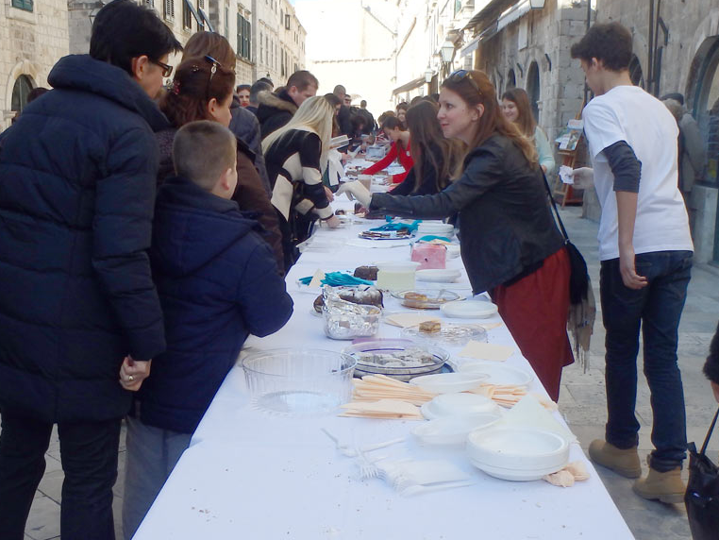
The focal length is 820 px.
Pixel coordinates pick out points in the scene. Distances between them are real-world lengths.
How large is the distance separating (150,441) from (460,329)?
99 cm

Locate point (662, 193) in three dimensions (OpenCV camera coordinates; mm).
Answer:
(1203, -304, 3253)

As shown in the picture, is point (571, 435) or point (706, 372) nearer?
point (571, 435)

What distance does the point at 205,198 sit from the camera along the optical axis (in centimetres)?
226

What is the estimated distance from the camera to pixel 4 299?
215cm

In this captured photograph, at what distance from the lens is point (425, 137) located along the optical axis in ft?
17.7

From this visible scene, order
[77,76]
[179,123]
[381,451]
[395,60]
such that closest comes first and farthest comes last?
[381,451] → [77,76] → [179,123] → [395,60]

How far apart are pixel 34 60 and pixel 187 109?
1416 cm

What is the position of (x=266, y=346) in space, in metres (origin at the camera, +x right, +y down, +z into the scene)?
(-0.27, 0.23, 2.42)

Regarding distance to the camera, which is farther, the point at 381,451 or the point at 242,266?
the point at 242,266

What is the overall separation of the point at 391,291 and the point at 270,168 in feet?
5.36

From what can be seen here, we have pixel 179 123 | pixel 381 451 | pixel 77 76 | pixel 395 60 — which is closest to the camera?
pixel 381 451

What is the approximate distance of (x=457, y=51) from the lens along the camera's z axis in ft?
89.8

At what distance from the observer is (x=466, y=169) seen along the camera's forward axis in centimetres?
328

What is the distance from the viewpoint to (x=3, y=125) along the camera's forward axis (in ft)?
47.3

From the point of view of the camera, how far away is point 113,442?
2.35m

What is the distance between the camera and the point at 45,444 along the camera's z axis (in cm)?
241

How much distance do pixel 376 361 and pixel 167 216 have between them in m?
0.69

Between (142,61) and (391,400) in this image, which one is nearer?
(391,400)

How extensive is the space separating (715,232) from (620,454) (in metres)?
5.91

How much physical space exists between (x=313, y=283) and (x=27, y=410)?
4.61ft

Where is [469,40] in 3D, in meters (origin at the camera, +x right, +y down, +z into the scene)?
(3.26, -6.81, 24.56)

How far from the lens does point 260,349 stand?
7.71 feet
